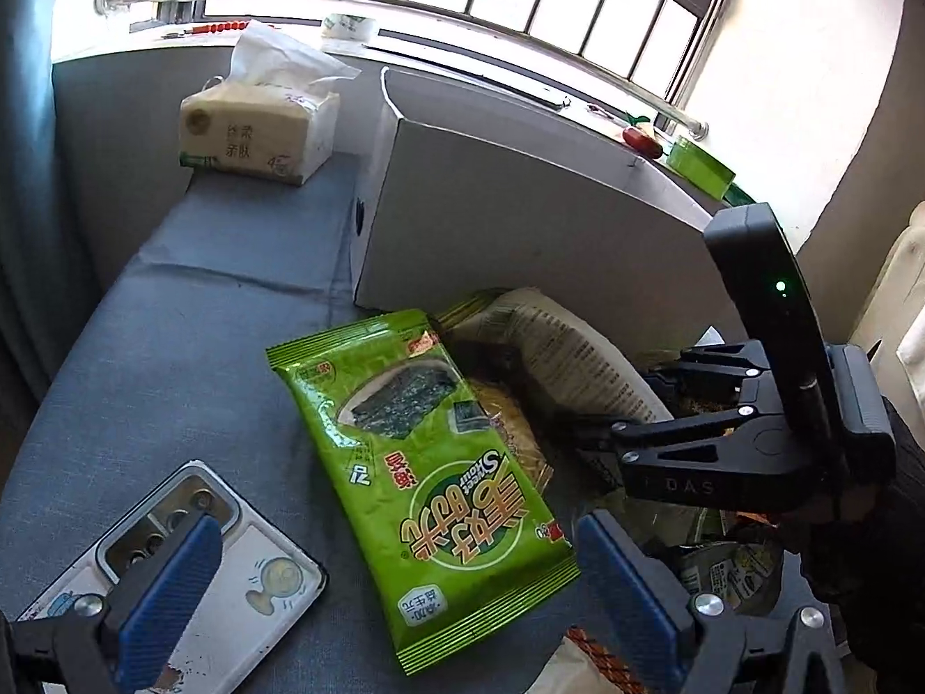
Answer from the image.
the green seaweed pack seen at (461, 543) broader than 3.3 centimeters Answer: yes
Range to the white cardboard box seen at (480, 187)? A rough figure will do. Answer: 20 centimeters
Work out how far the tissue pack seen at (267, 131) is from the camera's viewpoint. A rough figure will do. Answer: 31 centimeters
